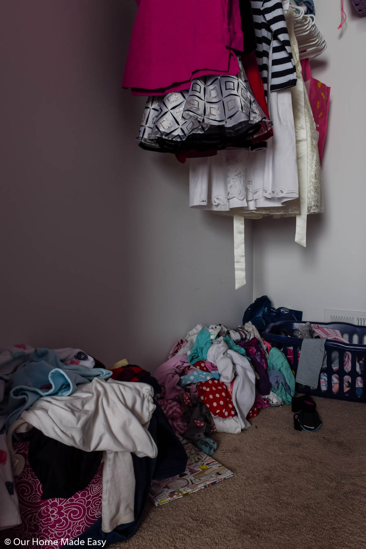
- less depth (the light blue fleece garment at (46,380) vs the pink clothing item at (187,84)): the light blue fleece garment
